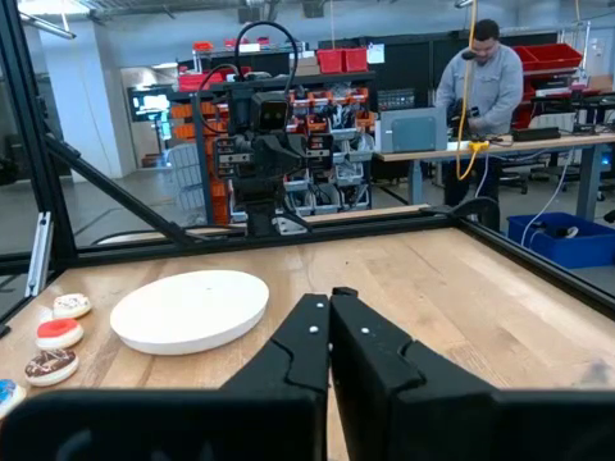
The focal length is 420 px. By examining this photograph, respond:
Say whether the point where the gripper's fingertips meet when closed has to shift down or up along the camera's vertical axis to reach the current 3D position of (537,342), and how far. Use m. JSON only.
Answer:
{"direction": "down", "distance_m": 0.092}

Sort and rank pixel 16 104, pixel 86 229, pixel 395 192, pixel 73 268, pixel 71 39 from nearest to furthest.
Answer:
pixel 16 104, pixel 73 268, pixel 86 229, pixel 395 192, pixel 71 39

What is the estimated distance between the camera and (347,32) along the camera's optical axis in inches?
170.74

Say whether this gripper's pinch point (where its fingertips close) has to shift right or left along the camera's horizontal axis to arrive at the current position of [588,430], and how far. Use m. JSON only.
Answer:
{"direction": "right", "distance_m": 0.019}

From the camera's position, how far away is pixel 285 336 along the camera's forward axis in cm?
7.6

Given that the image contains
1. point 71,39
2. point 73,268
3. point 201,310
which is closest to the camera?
point 201,310

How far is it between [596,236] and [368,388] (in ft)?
8.458

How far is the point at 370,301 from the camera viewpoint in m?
0.524

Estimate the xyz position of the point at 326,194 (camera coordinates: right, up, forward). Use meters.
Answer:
(0.098, 0.201, 2.292)

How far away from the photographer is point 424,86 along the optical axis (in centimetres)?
372.3

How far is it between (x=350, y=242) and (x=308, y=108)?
1.532m

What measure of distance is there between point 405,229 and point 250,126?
0.345m

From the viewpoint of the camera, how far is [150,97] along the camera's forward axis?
4.600 m

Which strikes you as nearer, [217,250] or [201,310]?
[201,310]

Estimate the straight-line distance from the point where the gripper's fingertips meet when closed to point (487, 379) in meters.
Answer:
0.321

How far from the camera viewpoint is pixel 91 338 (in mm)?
480

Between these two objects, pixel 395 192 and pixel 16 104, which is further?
pixel 395 192

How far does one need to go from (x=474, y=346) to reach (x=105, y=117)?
4984 mm

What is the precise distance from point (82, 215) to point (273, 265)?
11.032 feet

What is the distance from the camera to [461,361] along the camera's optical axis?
0.396m

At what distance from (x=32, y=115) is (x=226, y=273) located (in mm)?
411

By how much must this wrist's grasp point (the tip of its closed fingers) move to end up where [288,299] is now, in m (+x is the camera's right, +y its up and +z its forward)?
(-0.030, -0.072, 0.437)

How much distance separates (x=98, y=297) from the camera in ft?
1.935

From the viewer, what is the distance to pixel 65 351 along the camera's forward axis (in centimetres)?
43.0

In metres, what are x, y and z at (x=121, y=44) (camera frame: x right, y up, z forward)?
(-2.078, 2.074, 4.471)

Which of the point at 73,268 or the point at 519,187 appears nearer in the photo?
the point at 73,268

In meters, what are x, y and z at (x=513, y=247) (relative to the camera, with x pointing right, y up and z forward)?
(0.309, -0.026, 0.637)
